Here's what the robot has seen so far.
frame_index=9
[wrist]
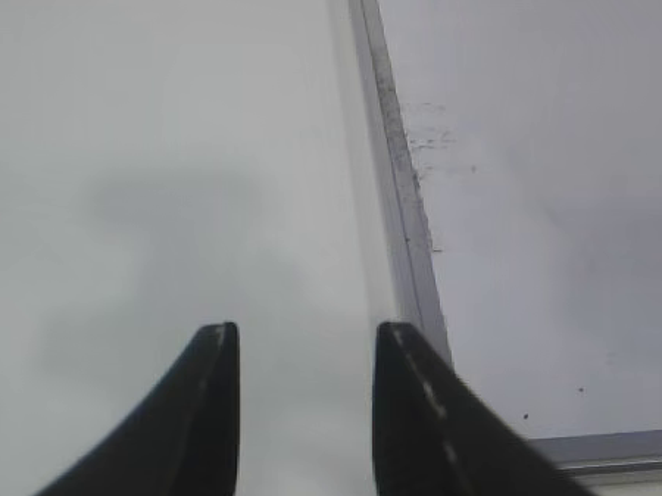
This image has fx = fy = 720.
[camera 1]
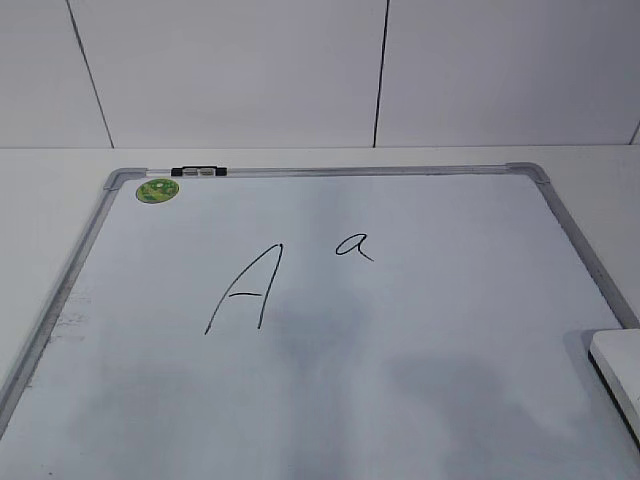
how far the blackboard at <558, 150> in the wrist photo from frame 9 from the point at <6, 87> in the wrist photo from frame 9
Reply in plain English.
Somewhere around 338 millimetres.
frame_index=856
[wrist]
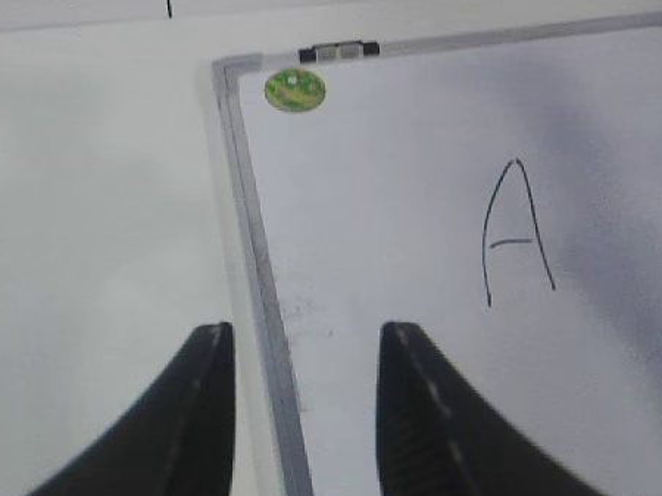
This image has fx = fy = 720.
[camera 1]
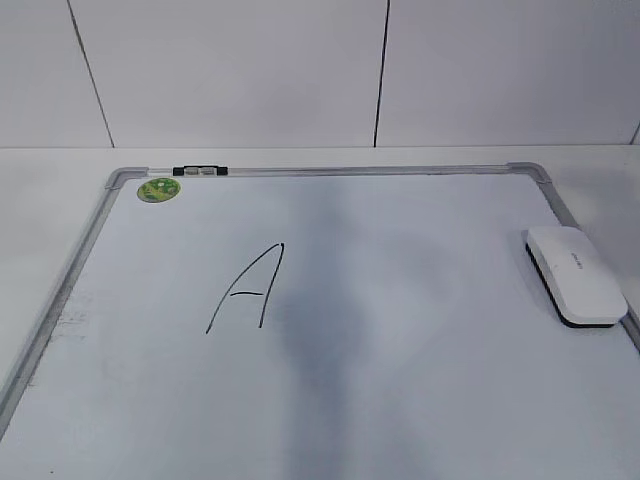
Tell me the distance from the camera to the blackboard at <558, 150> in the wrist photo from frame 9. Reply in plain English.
It's about 397 millimetres away.
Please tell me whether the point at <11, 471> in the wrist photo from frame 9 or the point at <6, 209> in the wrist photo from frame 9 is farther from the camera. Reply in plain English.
The point at <6, 209> in the wrist photo from frame 9.
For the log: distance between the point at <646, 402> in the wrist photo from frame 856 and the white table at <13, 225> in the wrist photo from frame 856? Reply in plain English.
About 468 millimetres apart.
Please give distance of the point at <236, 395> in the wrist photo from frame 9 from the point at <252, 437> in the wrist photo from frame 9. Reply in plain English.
Somewhere around 218 millimetres.
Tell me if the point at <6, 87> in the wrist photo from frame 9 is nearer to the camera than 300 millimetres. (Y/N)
N.
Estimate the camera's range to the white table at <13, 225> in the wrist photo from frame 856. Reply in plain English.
The camera is 546 millimetres from the white table at <13, 225> in the wrist photo from frame 856.
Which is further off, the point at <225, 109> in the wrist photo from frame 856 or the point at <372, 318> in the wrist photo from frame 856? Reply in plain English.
The point at <225, 109> in the wrist photo from frame 856 is more distant.
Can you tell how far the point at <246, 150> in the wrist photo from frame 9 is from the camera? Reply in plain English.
Maybe 414 millimetres.
